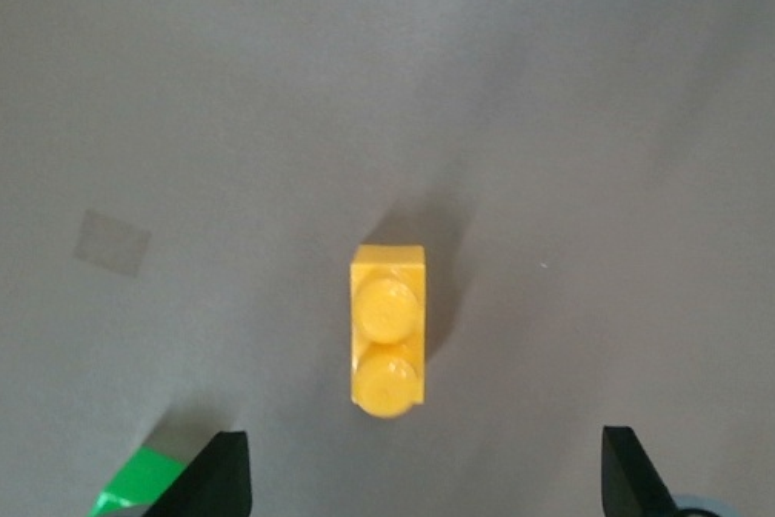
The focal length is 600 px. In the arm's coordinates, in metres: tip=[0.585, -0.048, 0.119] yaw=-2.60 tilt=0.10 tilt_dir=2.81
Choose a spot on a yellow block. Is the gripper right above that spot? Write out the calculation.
Yellow block: at (388, 274)
Going straight down, the gripper lands at: (427, 329)
Offset right in the image: about -0.016 m
Offset up in the image: about 0.024 m
Image right, in the arm's axes = (cos(yaw), sin(yaw)) = (cos(-2.60), sin(-2.60)) = (-0.857, -0.516)
Image up, in the arm's axes = (-sin(yaw), cos(yaw)) = (0.516, -0.857)
Move = offset right * image right + offset up * image up = -0.016 * (-0.857, -0.516) + 0.024 * (0.516, -0.857) = (0.026, -0.012) m
Goal = tip + move = (0.585, -0.048) + (0.026, -0.012) = (0.611, -0.060) m
Length of the move = sqrt(0.026^2 + (-0.012)^2) = 0.029 m
Lined up (within 0.02 m)? 0.029 >= 0.02, so no
